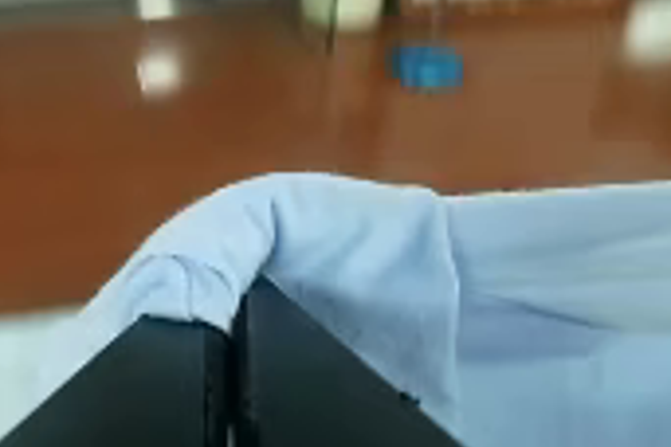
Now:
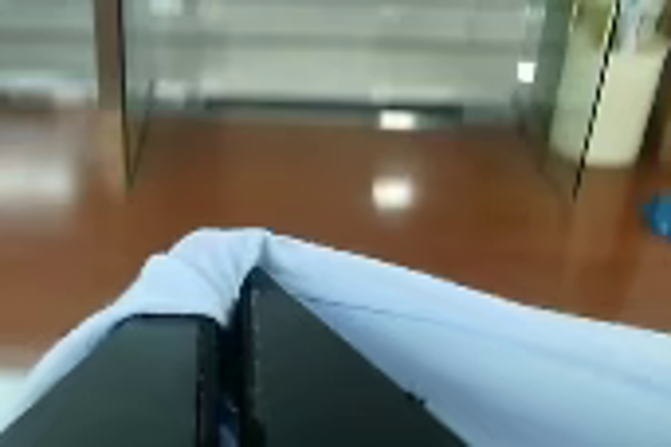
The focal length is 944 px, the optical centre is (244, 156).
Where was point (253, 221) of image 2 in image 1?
[21, 126]
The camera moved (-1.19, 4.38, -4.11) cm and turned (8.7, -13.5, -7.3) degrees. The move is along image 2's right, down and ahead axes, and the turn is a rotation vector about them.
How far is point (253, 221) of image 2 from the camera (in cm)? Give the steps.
Same point in image 1: (21, 126)
Lens distortion: small
With the camera's turn undone = (21, 126) rotated by (-8.7, 13.5, 7.3) degrees = (243, 255)
Parallax in y = 255 - 221 = 34 px
Pixels from centre = 255 - 156 = 99 px
Depth = (focal length * move down - pixels from centre * move ahead) / parallax = (944 * 4.38 - 99 * (-4.11)) / 34 = (4134.72 - (-406.89)) / 34 = 4541.61 / 34 = 133.6 cm
